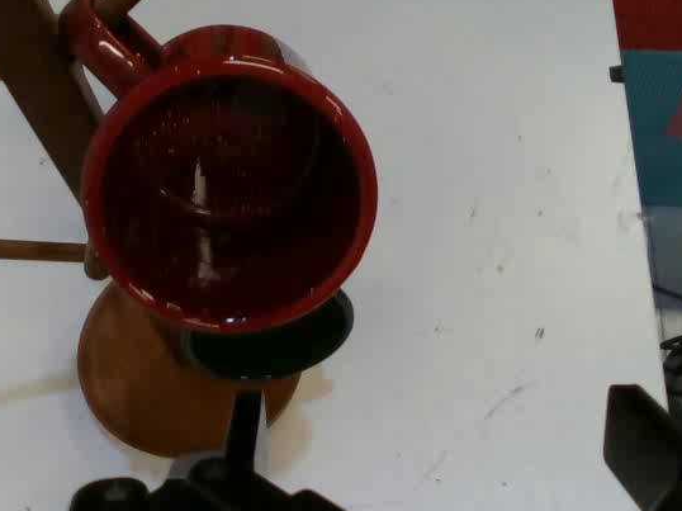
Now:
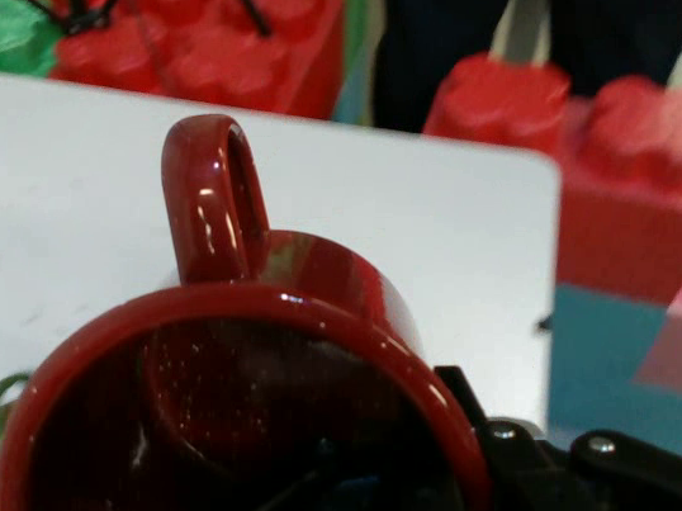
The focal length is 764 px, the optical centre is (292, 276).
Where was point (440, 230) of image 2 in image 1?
[495, 0]
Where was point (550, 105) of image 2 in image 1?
out of view
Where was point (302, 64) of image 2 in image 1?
out of view
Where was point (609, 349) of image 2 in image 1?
[643, 104]
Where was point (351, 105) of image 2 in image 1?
out of view
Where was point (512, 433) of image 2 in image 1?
on the gripper
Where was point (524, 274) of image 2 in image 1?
[588, 27]
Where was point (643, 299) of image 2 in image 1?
[675, 46]
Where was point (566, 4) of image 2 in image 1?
out of view
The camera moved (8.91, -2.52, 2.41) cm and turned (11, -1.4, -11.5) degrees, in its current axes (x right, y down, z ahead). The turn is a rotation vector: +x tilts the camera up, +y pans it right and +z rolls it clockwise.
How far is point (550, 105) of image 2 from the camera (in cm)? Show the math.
In image 1: out of view, so can't triangulate
Estimated depth: about 79.1 cm
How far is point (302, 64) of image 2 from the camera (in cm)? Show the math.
In image 1: out of view, so can't triangulate
Estimated depth: about 91.6 cm
